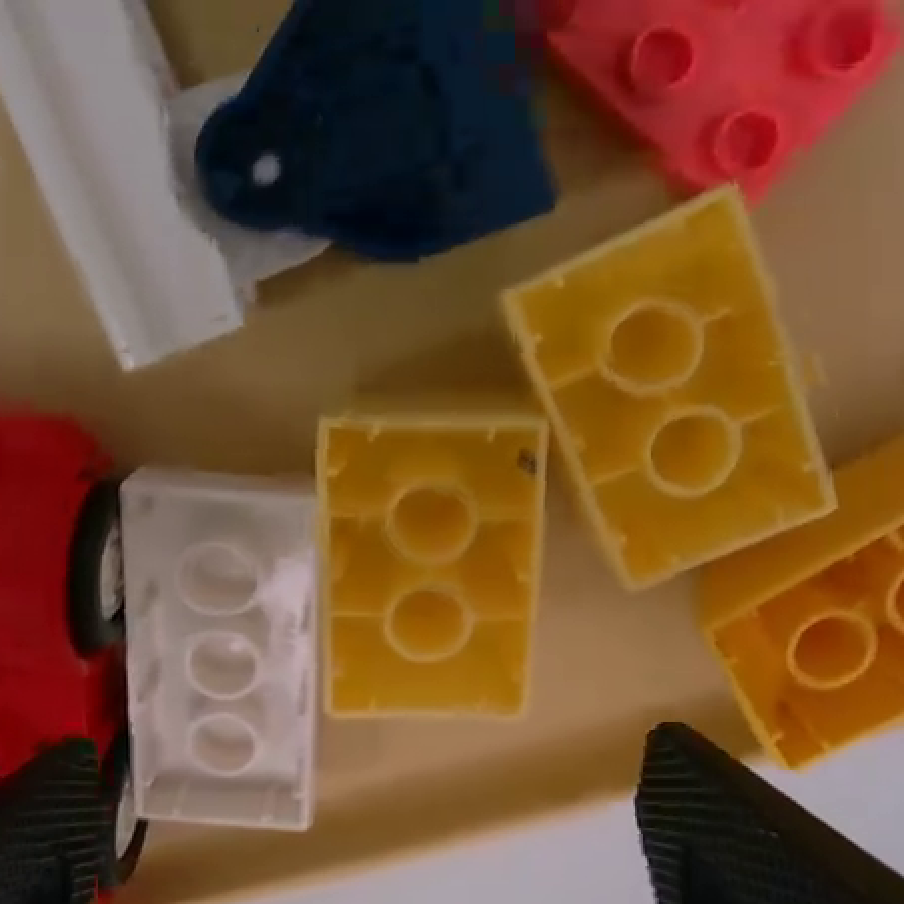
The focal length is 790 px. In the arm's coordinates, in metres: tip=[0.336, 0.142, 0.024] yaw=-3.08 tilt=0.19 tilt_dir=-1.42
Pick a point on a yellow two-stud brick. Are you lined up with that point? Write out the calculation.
Yellow two-stud brick: pixel (429, 568)
Spot straight below the gripper: (378, 663)
Error right in the image: about 0.008 m
Error up in the image: about 0.016 m
Image right, in the arm's axes = (cos(yaw), sin(yaw)) = (cos(-3.08), sin(-3.08)) = (-0.998, -0.062)
Image up, in the arm's axes = (-sin(yaw), cos(yaw)) = (0.062, -0.998)
Move = error right * image right + error up * image up = 0.008 * (-0.998, -0.062) + 0.016 * (0.062, -0.998) = (-0.007, -0.016) m
New position = tip + move = (0.336, 0.142) + (-0.007, -0.016) = (0.329, 0.126) m
Distance to move = sqrt((-0.007)^2 + (-0.016)^2) = 0.017 m
Lined up (within 0.02 m)? 0.017 < 0.02, so yes
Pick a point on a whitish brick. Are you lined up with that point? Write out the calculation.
Whitish brick: pixel (219, 654)
Spot straight below the gripper: (378, 663)
Error right in the image: about -0.027 m
Error up in the image: about -0.003 m
Image right, in the arm's axes = (cos(yaw), sin(yaw)) = (cos(-3.08), sin(-3.08)) = (-0.998, -0.062)
Image up, in the arm's axes = (-sin(yaw), cos(yaw)) = (0.062, -0.998)
Move = error right * image right + error up * image up = -0.027 * (-0.998, -0.062) + (-0.003) * (0.062, -0.998) = (0.027, 0.005) m
New position = tip + move = (0.336, 0.142) + (0.027, 0.005) = (0.363, 0.147) m
Distance to move = sqrt(0.027^2 + 0.005^2) = 0.027 m
Lined up (within 0.02 m)? 0.027 >= 0.02, so no
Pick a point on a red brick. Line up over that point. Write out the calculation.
Red brick: pixel (716, 83)
Spot straight below the gripper: (378, 663)
Error right in the image: about 0.046 m
Error up in the image: about 0.083 m
Image right, in the arm's axes = (cos(yaw), sin(yaw)) = (cos(-3.08), sin(-3.08)) = (-0.998, -0.062)
Image up, in the arm's axes = (-sin(yaw), cos(yaw)) = (0.062, -0.998)
Move = error right * image right + error up * image up = 0.046 * (-0.998, -0.062) + 0.083 * (0.062, -0.998) = (-0.041, -0.086) m
New position = tip + move = (0.336, 0.142) + (-0.041, -0.086) = (0.295, 0.056) m
Distance to move = sqrt((-0.041)^2 + (-0.086)^2) = 0.095 m
Already lined up (within 0.02 m)? 0.095 >= 0.02, so no
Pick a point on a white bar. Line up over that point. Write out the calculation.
White bar: pixel (105, 169)
Spot straight below the gripper: (378, 663)
Error right in the image: about -0.029 m
Error up in the image: about 0.070 m
Image right, in the arm's axes = (cos(yaw), sin(yaw)) = (cos(-3.08), sin(-3.08)) = (-0.998, -0.062)
Image up, in the arm's axes = (-sin(yaw), cos(yaw)) = (0.062, -0.998)
Move = error right * image right + error up * image up = -0.029 * (-0.998, -0.062) + 0.070 * (0.062, -0.998) = (0.033, -0.068) m
New position = tip + move = (0.336, 0.142) + (0.033, -0.068) = (0.369, 0.074) m
Distance to move = sqrt(0.033^2 + (-0.068)^2) = 0.076 m
Already lined up (within 0.02 m)? 0.076 >= 0.02, so no
